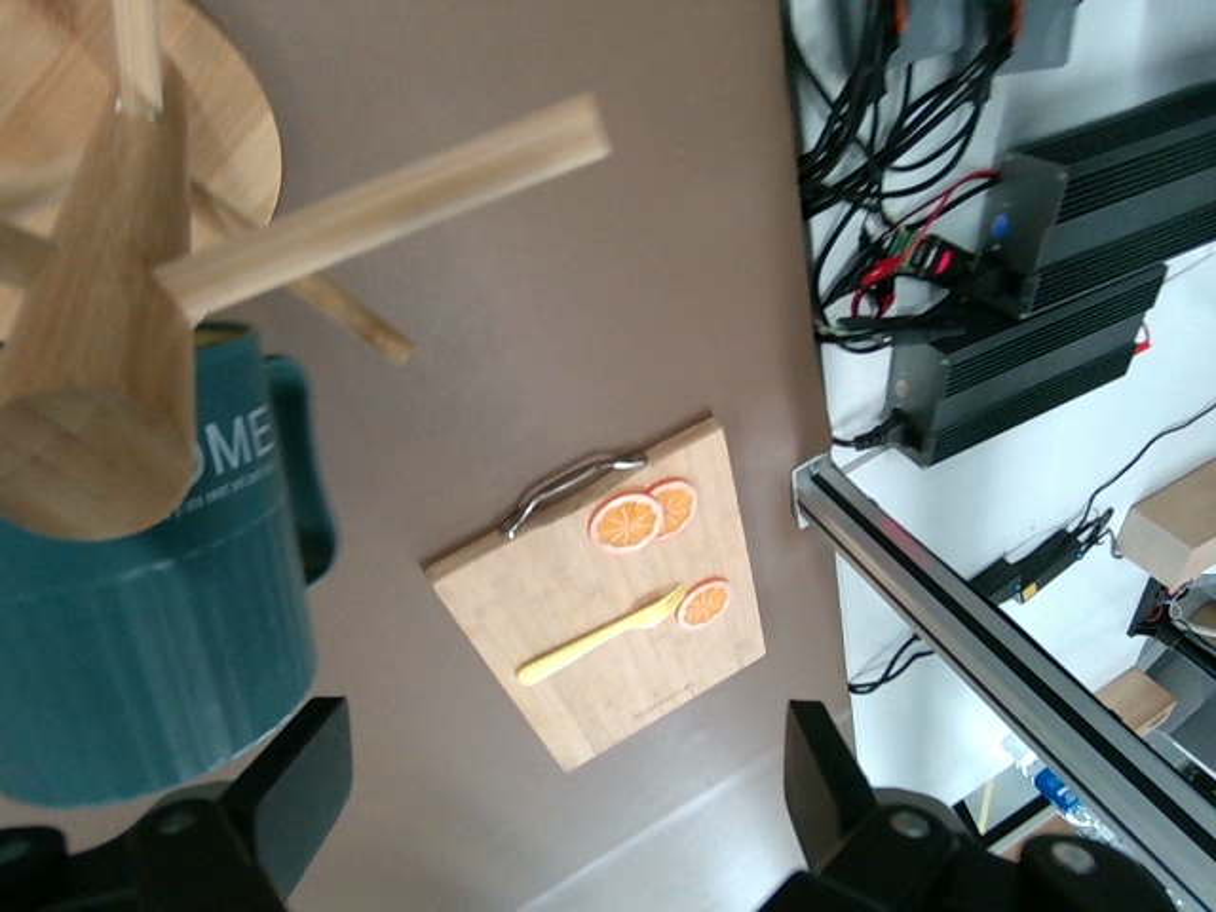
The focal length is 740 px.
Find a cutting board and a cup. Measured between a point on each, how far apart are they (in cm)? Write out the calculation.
Cutting board: at (529, 593), depth ~ 55.6 cm
Cup: at (158, 650), depth ~ 15.5 cm
Difference in the image plane ~ 6.7 cm
Depth difference = 55.6 - 15.5 = 40.1 cm
Distance = sqrt(difference in the image plane**2 + depth difference**2) = sqrt(6.7**2 + 40.1**2) = 40.7 cm
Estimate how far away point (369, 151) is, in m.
0.355
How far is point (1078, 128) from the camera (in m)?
0.550
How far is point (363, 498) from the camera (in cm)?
46.5
